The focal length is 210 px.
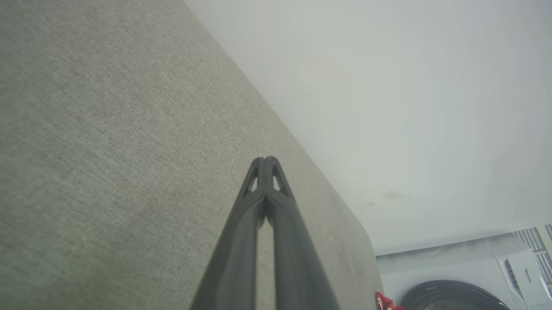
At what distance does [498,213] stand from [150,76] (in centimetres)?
135.0

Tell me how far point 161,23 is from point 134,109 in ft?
0.465

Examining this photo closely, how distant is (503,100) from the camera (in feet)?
1.849

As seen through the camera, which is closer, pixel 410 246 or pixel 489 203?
pixel 489 203

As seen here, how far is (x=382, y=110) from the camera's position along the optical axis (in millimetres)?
614

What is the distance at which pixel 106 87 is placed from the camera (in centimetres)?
16.2

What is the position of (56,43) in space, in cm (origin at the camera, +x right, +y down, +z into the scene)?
(-15.9, -7.5, 14.4)

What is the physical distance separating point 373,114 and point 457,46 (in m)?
0.246

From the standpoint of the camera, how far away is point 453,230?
96.6 cm

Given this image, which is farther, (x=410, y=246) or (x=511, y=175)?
(x=410, y=246)

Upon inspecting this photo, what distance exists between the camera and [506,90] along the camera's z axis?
54.4 cm

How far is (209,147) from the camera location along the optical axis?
0.226m

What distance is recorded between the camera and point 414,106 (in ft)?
1.964

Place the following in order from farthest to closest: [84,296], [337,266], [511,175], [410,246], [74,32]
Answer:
[410,246], [511,175], [337,266], [74,32], [84,296]

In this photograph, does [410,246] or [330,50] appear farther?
[410,246]

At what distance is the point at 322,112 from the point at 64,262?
1.986ft

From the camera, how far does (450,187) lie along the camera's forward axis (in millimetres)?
790

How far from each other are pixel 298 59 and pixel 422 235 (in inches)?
40.99

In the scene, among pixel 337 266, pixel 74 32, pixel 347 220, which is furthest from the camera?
pixel 347 220

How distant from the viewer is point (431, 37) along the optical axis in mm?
486

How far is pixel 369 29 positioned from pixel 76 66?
0.543m

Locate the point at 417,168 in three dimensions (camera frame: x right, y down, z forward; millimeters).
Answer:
(504, 77, 740)

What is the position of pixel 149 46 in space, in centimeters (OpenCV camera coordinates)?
(-13.1, -10.5, 21.7)
